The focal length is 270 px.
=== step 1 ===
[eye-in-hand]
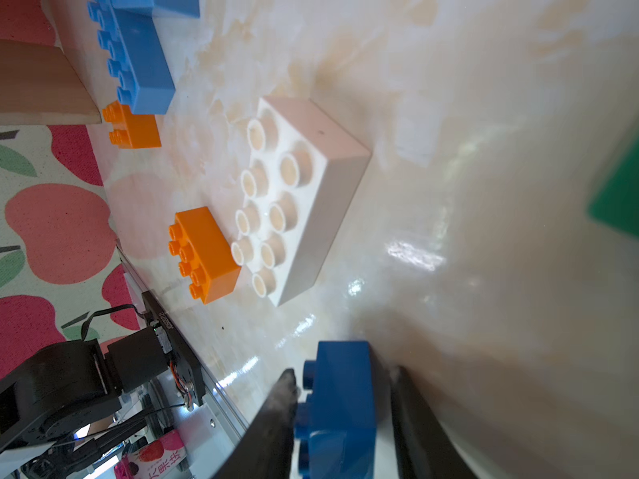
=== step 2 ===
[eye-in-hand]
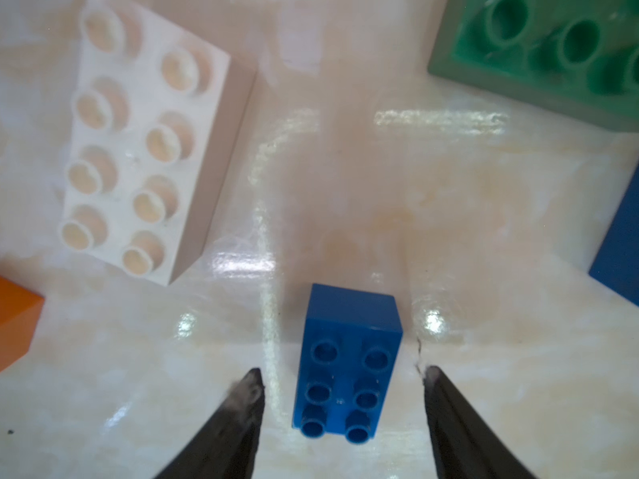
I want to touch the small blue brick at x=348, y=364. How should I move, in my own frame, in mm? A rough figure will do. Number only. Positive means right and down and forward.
(2, -17, -5)
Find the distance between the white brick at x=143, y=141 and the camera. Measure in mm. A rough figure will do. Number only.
66
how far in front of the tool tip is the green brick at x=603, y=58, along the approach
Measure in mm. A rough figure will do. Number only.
11
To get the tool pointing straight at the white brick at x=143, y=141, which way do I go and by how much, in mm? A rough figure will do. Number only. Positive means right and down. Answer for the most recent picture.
(-49, -78)
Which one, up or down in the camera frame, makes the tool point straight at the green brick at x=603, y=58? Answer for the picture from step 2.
up
